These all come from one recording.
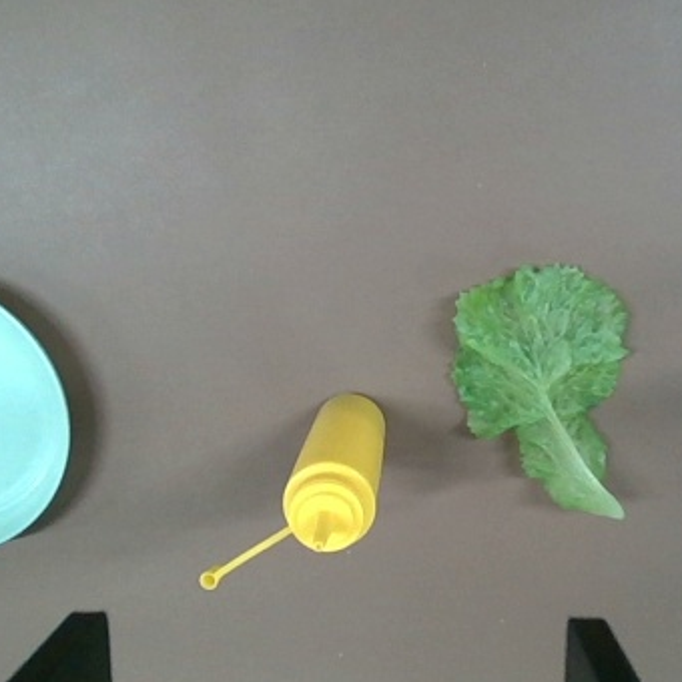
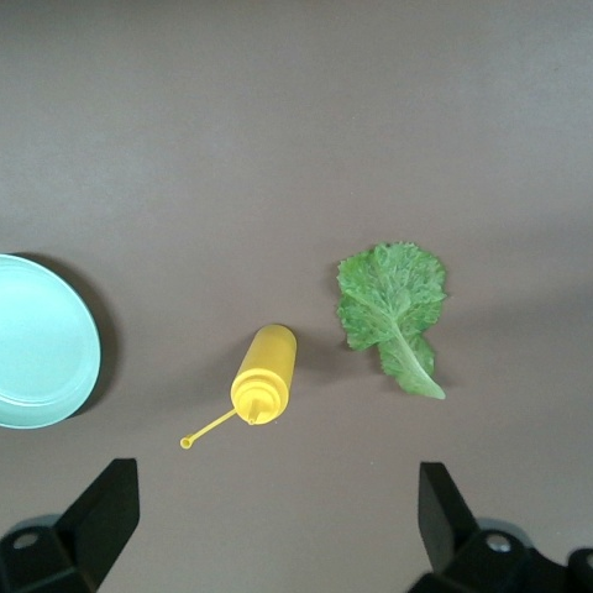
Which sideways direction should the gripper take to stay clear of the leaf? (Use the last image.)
left

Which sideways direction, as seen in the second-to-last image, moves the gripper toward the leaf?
right

